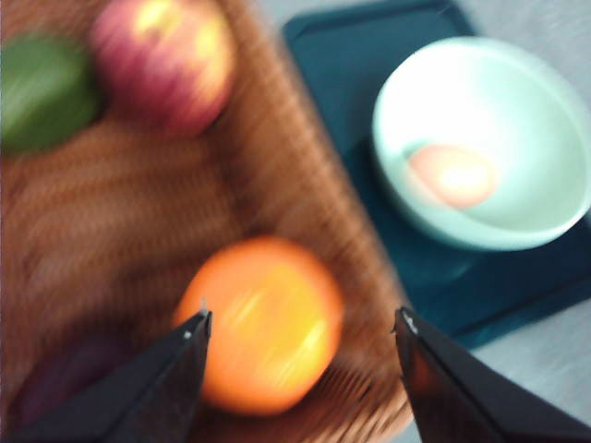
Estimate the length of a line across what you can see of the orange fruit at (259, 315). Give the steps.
True size ≈ 7.8 cm
Edge pixels: (232, 246), (295, 404)
Apparent size = √((295 − 232)² + (404 − 246)²) = 170 px
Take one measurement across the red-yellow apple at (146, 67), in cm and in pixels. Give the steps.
True size ≈ 7.2 cm
Edge pixels: (97, 67), (235, 67)
Apparent size = 235 − 97 = 138 px
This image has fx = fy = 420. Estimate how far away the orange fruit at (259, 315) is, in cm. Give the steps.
Depth = focal length × true size / apparent size = 420 × 7.8 / 170 = 19.3 cm
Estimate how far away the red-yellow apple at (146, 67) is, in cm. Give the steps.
Depth = focal length × true size / apparent size = 420 × 7.2 / 138 = 21.9 cm
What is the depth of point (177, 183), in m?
0.26
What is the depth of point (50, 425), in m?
0.07
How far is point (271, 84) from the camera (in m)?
0.24
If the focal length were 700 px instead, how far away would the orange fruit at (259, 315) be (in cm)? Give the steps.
Depth = focal length × true size / apparent size = 700 × 7.8 / 170 = 32.1 cm
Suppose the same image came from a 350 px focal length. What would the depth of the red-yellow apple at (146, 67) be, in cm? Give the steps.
Depth = focal length × true size / apparent size = 350 × 7.2 / 138 = 18.3 cm
